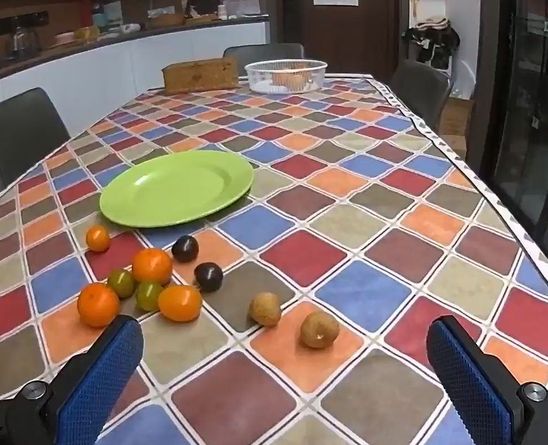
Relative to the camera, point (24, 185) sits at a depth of 57.0 centimeters.
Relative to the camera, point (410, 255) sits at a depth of 33.8 centimeters.
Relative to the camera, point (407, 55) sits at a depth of 213.0 centimeters.
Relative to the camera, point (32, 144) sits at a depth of 103.2 centimeters.
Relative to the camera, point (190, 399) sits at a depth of 21.9 centimeters.
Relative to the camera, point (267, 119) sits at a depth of 75.5 centimeters.
